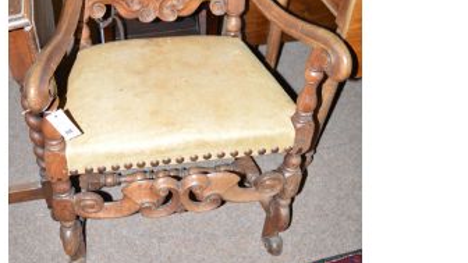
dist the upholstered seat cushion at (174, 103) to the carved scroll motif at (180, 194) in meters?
0.21
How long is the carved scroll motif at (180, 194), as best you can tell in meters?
0.49
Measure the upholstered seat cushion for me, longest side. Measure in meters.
0.52
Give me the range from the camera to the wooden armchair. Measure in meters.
1.62
